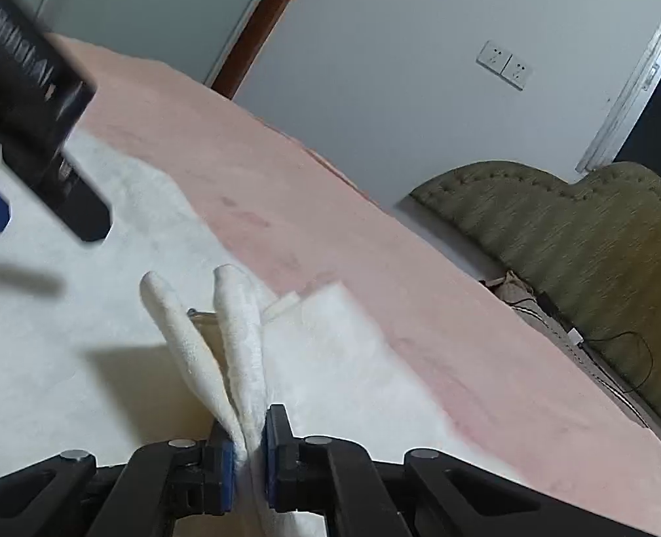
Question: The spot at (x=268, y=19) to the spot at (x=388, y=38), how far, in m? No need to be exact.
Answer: 0.39 m

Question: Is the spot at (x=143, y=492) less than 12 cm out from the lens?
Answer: yes

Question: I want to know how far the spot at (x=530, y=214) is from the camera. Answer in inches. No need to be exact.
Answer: 52 in

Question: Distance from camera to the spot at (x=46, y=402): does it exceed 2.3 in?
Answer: yes

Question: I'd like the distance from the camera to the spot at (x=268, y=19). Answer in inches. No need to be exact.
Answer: 58 in

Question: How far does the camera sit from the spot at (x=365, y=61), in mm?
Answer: 1455 mm

